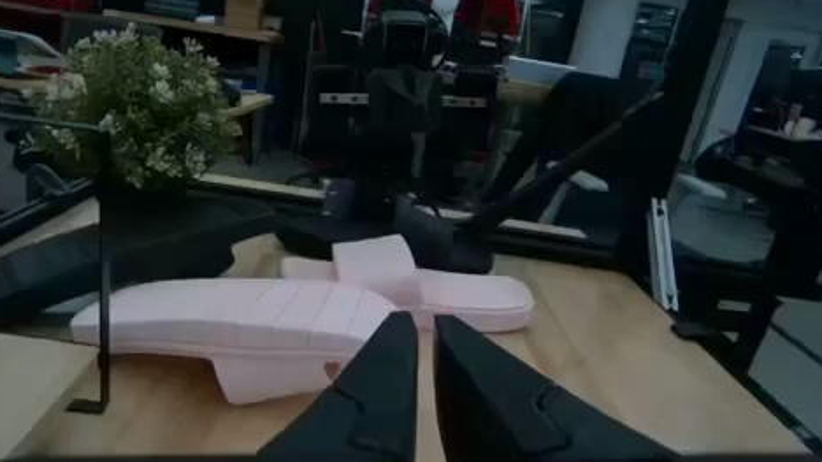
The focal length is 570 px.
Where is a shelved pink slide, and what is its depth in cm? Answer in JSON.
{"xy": [487, 301], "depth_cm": 55.0}
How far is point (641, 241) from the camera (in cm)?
76.2
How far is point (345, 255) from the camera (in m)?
0.548
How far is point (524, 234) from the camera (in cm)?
81.8
